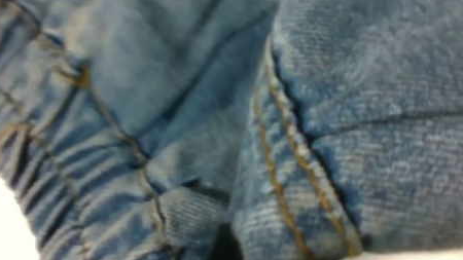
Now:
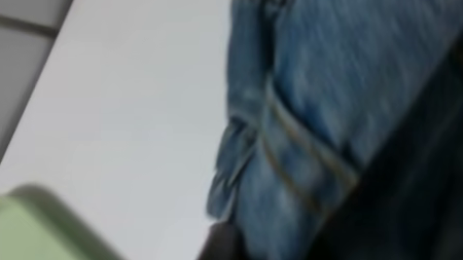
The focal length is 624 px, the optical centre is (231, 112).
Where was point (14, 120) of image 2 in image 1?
out of view
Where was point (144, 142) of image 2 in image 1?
out of view
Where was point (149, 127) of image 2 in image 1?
out of view
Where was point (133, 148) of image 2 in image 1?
out of view
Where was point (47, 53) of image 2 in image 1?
out of view
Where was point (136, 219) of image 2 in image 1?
out of view
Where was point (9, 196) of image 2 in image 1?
out of view
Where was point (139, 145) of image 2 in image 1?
out of view
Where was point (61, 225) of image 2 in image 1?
out of view
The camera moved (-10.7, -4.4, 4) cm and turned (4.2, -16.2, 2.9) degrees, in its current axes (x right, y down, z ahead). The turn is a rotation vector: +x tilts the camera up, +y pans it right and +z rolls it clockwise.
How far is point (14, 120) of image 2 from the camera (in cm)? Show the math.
Same point in image 1: out of view, so can't triangulate
Depth ~ 33.5 cm
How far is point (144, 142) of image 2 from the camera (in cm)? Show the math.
Same point in image 1: out of view, so can't triangulate
Depth ~ 28.3 cm
